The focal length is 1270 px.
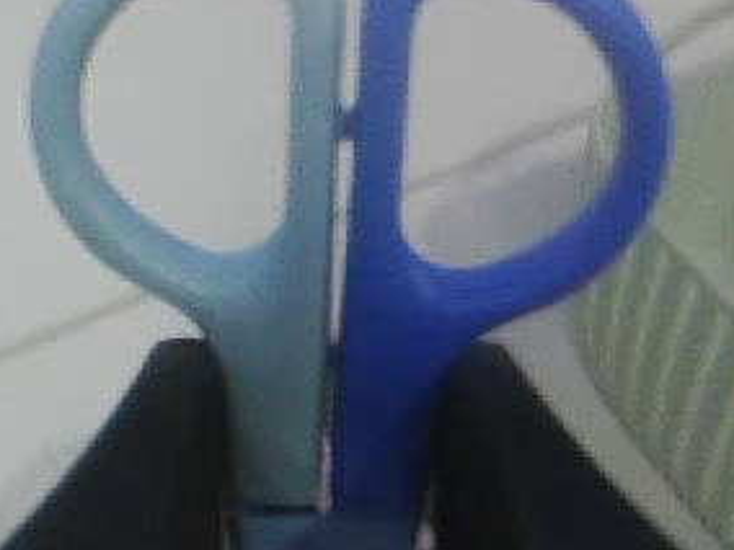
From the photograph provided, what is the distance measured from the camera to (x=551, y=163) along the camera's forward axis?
470 mm

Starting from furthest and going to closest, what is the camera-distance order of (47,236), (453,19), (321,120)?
(453,19) → (47,236) → (321,120)

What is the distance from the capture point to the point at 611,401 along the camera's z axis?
0.396m

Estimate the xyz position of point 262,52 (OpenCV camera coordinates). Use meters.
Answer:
(-0.041, -0.087, 0.492)

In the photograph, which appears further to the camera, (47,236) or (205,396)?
(47,236)

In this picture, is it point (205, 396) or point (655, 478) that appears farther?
point (655, 478)

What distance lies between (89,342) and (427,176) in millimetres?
136

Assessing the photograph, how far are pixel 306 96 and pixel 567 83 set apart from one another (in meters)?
0.409

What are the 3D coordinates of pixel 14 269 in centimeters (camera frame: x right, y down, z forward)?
(-11.4, -0.2, 41.2)

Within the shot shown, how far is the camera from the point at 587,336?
0.391 meters

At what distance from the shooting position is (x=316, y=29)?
10.4 centimetres

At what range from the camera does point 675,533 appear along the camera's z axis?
0.380m

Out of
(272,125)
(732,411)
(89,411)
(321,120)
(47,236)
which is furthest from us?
(272,125)

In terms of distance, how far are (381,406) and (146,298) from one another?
30.3 cm

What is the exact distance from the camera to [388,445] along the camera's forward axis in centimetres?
11.7

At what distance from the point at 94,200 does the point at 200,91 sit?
37.0cm

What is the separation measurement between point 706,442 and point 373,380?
0.256 meters

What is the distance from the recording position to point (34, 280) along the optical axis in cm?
41.0

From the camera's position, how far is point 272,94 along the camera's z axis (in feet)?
1.569

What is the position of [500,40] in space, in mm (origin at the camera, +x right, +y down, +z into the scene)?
(55, -96, 514)

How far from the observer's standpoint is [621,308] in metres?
0.362

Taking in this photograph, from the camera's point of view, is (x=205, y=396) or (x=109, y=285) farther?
(x=109, y=285)
